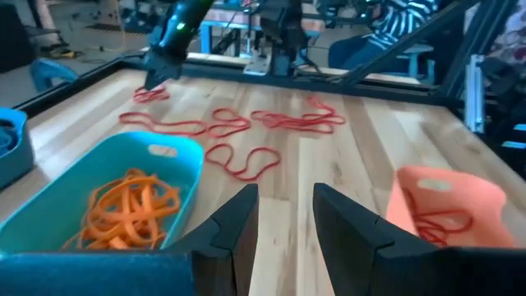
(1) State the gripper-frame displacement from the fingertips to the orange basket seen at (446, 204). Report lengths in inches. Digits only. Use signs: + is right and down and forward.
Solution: +7.2, +3.7, +5.8
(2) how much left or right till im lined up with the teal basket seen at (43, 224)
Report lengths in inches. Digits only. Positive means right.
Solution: -7.2
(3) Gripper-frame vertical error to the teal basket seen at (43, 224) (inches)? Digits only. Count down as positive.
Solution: +2.7
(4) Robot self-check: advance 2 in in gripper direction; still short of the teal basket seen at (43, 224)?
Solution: yes
